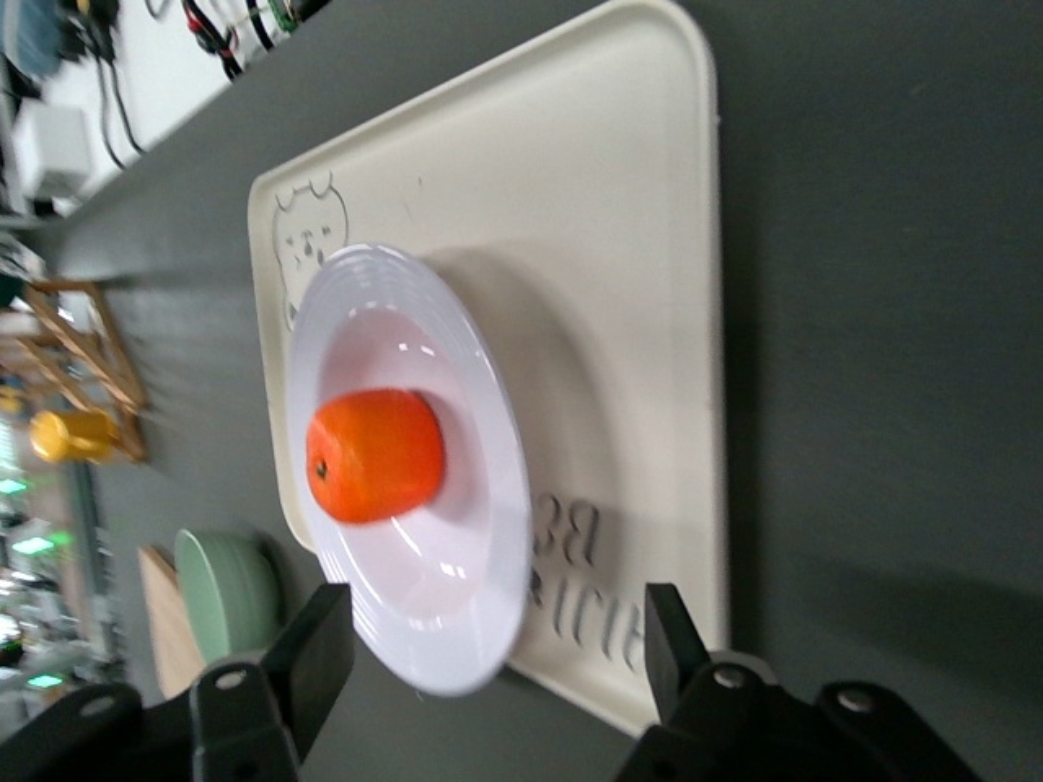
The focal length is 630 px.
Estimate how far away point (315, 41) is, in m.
0.38
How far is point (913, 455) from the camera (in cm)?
16.9
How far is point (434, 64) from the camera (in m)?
0.30
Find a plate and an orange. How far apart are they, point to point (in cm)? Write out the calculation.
Plate: at (435, 574), depth ≈ 34.8 cm
Orange: at (375, 447), depth ≈ 29.9 cm
Offset across the image ≈ 7.8 cm
Depth offset = 34.8 − 29.9 = 4.9 cm
Straight-line distance = √(offset across the image² + depth offset²) = √(7.8² + 4.9²) = 9.2 cm
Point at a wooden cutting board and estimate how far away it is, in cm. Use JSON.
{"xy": [180, 660], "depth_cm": 85.4}
